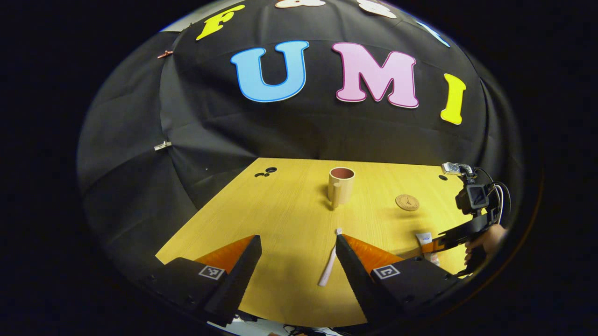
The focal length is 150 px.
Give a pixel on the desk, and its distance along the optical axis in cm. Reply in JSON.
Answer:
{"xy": [280, 210], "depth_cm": 42.5}

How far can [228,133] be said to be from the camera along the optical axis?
63.6 centimetres

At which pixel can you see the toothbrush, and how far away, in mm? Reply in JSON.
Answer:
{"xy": [329, 266], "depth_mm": 243}

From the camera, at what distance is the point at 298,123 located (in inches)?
23.23

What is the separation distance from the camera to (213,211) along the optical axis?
41.7cm

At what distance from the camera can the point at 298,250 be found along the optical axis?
0.295 m

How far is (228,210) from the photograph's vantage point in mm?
425

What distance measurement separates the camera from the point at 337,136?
1.954 ft

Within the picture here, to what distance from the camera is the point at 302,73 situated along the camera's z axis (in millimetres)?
436

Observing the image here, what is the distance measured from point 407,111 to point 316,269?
0.675 metres

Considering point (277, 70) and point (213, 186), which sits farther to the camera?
point (213, 186)

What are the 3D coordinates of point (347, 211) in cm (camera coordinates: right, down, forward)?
(14.0, 12.9, 39.6)

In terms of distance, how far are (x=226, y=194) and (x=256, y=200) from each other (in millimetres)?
136

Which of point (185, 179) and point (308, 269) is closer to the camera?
point (308, 269)

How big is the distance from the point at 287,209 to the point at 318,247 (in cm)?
16.7

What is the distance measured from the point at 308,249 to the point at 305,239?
0.031 meters

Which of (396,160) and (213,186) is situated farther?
(213,186)

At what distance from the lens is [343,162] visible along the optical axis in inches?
26.54

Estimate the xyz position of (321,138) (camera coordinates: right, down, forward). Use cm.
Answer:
(9.7, -16.0, 62.0)
